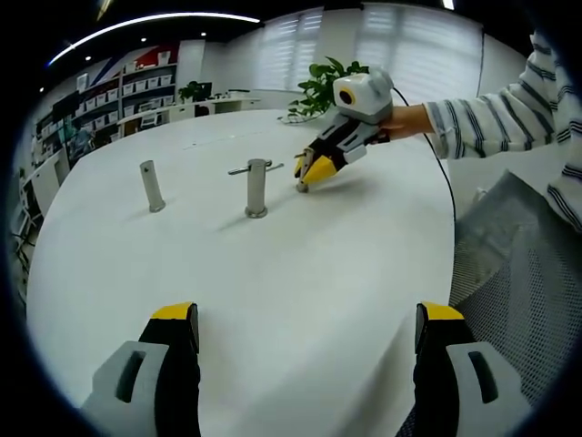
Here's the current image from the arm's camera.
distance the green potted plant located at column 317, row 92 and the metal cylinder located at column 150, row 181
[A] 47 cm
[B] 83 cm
B
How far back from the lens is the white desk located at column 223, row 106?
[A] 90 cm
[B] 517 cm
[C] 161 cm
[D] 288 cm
D
